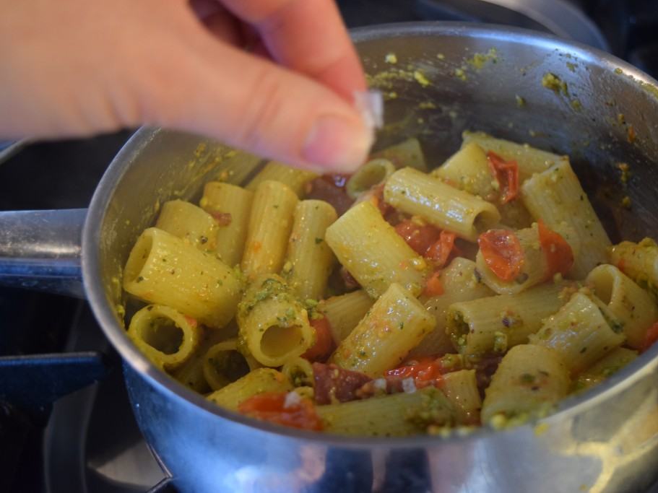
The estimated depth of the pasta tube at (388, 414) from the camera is 32 centimeters.
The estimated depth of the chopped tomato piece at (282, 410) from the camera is 32 centimeters.
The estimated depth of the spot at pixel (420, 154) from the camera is 44 centimeters.
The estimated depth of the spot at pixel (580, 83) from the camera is 39 centimeters.
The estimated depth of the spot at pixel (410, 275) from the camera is 38 centimeters.
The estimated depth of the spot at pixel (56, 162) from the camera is 46 centimeters.
